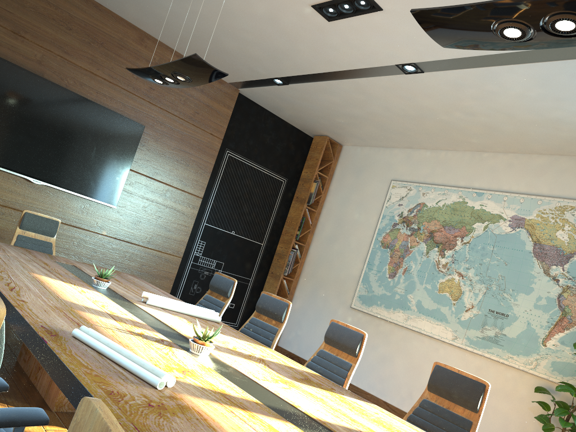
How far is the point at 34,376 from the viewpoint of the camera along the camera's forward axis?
3685 mm

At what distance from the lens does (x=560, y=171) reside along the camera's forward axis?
19.5 ft

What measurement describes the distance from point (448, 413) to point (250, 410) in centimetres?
166

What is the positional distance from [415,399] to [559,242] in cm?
261

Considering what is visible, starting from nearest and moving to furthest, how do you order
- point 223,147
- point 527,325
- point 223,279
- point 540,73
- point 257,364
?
point 257,364 → point 540,73 → point 223,279 → point 527,325 → point 223,147

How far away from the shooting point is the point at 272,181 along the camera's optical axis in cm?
838

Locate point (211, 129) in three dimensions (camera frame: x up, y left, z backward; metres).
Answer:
(1.61, 1.13, -7.33)

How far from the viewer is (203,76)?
147 inches

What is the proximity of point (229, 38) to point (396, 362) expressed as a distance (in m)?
4.67

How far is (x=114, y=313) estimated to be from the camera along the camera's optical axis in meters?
3.04

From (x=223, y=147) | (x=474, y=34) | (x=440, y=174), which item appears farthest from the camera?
(x=223, y=147)

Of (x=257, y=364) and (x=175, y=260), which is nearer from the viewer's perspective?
(x=257, y=364)

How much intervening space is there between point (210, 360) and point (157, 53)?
518cm

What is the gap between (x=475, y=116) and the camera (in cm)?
571

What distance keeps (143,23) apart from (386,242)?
175 inches

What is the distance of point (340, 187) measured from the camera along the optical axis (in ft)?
27.7

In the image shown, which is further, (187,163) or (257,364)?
(187,163)

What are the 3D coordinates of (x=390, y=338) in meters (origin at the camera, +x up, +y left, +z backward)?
(-1.39, -1.43, -6.96)

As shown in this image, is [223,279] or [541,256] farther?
[541,256]

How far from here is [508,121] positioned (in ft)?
18.2

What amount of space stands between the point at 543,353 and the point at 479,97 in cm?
289

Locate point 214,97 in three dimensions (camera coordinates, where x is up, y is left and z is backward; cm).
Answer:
(207, 107, -728)

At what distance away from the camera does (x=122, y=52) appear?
6310mm
